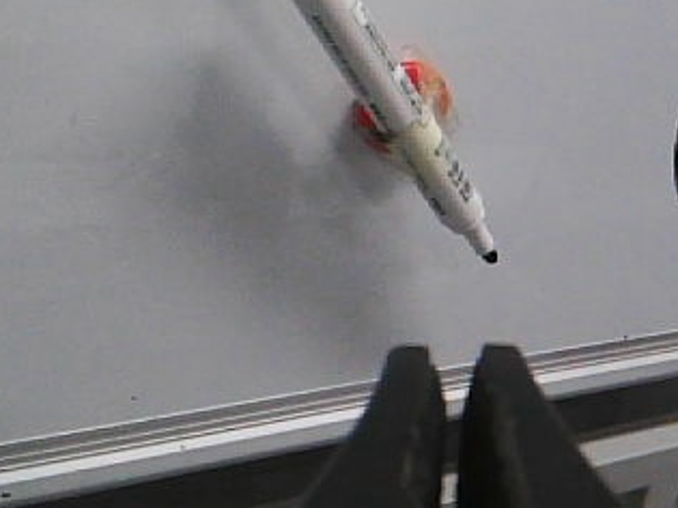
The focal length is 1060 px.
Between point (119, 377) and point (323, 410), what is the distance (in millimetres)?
69

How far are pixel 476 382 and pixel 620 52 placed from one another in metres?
0.26

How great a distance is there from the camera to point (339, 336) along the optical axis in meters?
0.34

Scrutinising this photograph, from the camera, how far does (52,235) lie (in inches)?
11.31

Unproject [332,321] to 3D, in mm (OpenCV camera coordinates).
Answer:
(-2, 21, 341)

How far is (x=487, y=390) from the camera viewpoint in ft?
0.33

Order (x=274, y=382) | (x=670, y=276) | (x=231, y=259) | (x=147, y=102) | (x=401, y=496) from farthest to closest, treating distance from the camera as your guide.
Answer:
(x=670, y=276) > (x=274, y=382) > (x=231, y=259) > (x=147, y=102) > (x=401, y=496)

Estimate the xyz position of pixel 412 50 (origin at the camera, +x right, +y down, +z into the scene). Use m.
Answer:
(0.021, -0.059, 0.306)

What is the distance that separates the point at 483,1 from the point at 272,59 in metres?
0.07

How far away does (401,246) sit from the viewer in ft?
1.11

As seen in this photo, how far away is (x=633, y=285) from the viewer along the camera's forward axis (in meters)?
0.40

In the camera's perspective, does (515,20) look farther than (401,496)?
Yes

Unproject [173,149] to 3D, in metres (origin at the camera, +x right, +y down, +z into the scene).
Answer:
(-0.044, -0.028, 0.289)

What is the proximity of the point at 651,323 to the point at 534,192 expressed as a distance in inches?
3.71

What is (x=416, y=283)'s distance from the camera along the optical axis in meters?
0.35

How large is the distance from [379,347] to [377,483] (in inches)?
10.61

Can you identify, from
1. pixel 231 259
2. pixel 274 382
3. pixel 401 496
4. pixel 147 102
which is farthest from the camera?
pixel 274 382

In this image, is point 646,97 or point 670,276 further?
point 670,276

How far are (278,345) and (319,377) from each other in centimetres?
2.1

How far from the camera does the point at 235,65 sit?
285mm

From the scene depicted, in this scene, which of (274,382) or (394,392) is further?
(274,382)

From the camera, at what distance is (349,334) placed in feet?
1.14

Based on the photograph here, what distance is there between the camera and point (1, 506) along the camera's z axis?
1.043ft
